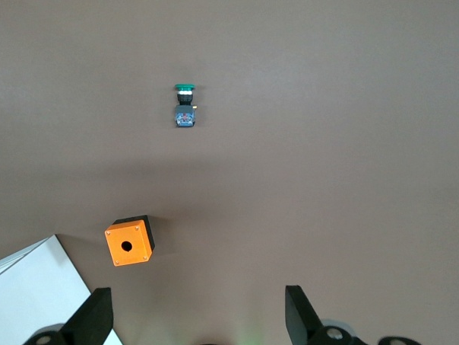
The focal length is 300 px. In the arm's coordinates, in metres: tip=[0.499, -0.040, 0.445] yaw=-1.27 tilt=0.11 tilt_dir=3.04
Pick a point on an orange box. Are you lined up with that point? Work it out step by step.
Orange box: pixel (129, 235)
Where the gripper would land: (220, 166)
Gap right in the picture ≈ -0.176 m
Gap up in the picture ≈ -0.126 m
Picture right, in the arm's axes = (cos(yaw), sin(yaw)) = (cos(-1.27), sin(-1.27)) = (0.296, -0.955)
Picture up, in the arm's axes = (-sin(yaw), cos(yaw)) = (0.955, 0.296)
Move = gap right × picture right + gap up × picture up = -0.176 × (0.296, -0.955) + (-0.126) × (0.955, 0.296) = (-0.172, 0.131) m
New position = tip + move = (0.499, -0.040) + (-0.172, 0.131) = (0.327, 0.091) m
Length of the move = √((-0.172)² + 0.131²) = 0.216 m
Lined up (within 0.02 m)? 0.216 ≥ 0.02, so no
